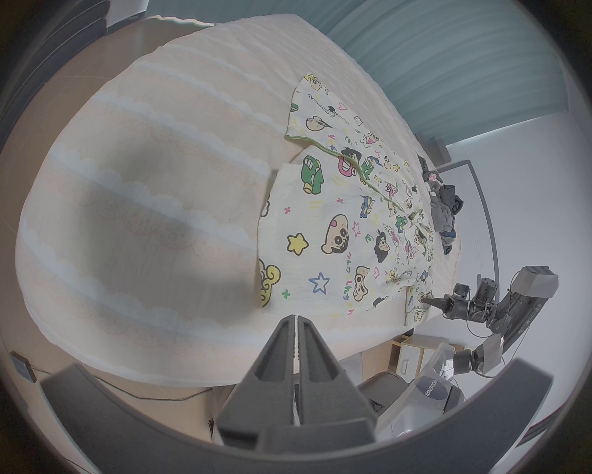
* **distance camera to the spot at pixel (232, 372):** 111 mm.
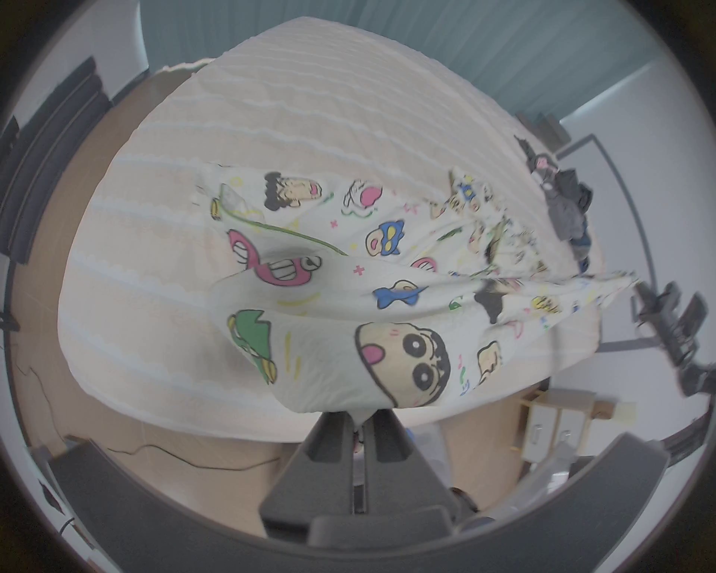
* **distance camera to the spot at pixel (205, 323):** 142 mm.
